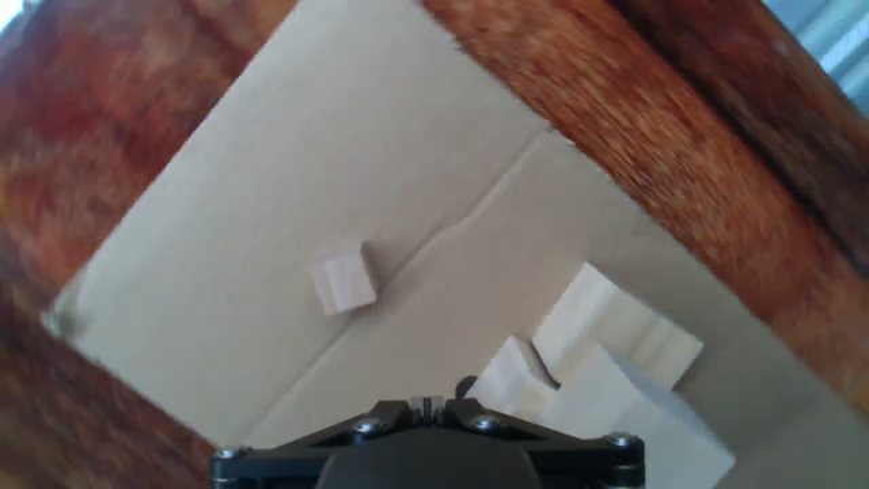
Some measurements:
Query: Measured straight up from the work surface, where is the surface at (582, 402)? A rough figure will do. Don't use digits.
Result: nine centimetres
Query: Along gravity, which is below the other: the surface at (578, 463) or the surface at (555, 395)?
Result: the surface at (555, 395)
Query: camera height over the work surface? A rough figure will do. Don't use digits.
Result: thirty-seven centimetres
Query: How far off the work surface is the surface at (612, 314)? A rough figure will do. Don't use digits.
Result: six centimetres
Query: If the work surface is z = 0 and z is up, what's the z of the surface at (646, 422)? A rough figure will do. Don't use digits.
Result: twelve centimetres
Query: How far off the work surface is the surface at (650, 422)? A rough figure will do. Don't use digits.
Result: twelve centimetres
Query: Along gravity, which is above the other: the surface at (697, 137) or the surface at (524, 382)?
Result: the surface at (524, 382)
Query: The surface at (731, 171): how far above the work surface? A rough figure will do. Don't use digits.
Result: zero centimetres
